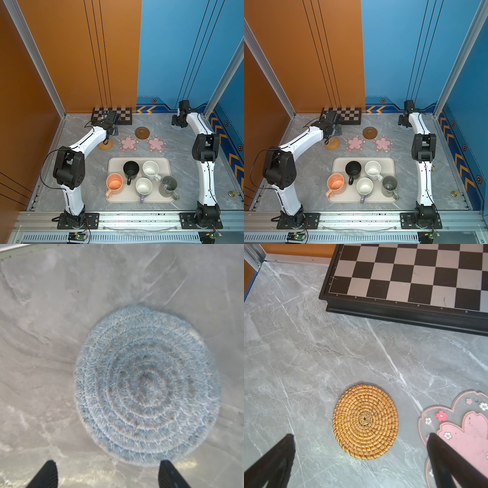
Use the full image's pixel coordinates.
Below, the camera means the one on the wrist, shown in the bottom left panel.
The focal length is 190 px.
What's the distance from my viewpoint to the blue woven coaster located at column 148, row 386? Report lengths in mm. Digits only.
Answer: 136
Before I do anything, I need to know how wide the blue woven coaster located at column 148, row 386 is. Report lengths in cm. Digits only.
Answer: 10.4
